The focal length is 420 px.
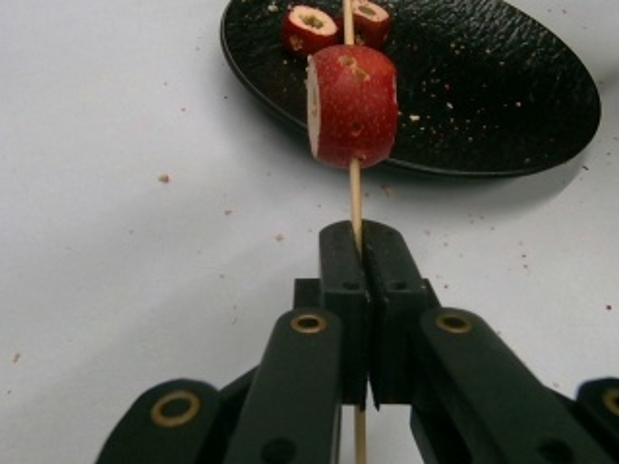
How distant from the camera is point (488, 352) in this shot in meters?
0.062

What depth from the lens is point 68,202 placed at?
6.52 inches

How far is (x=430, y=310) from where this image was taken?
73 millimetres

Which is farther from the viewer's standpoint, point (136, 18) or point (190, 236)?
point (136, 18)

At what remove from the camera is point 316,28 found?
0.229 meters

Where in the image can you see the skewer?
(353, 194)

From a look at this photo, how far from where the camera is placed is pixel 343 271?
84 mm

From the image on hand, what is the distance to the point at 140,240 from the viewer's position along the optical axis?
0.159 meters

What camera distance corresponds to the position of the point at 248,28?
226mm

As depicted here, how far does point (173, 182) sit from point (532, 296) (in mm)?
154

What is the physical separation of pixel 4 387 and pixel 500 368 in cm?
13.5

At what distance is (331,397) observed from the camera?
55mm

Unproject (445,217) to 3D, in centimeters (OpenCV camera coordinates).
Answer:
(6.1, -0.6, 18.6)

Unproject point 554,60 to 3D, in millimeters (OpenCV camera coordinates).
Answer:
(148, -103, 250)

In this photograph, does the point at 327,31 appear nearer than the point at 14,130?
No

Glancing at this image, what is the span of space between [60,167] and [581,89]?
265 millimetres

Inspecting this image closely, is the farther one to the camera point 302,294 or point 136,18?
point 136,18

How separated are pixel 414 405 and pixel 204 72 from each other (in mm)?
208
